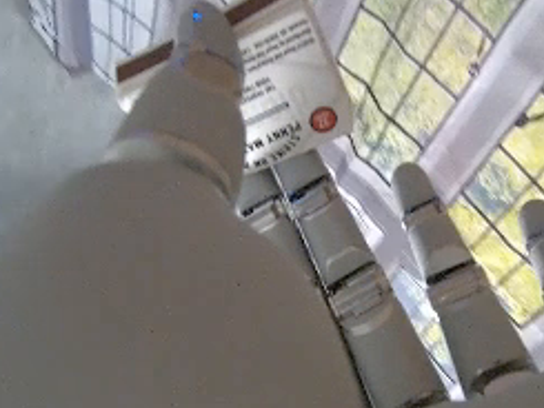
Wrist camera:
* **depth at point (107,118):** 148.3 cm
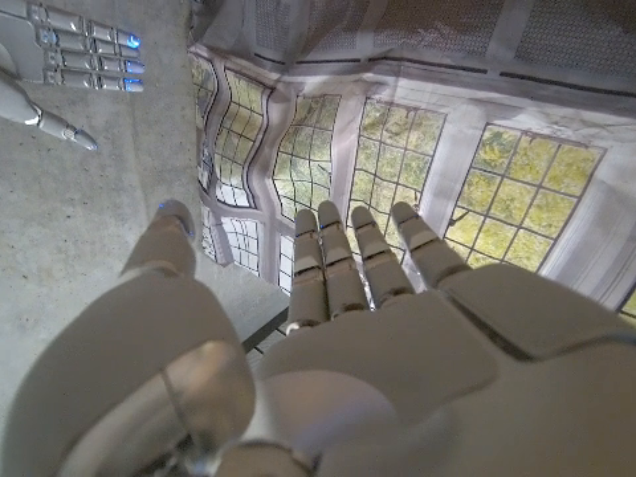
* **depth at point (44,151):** 73.3 cm
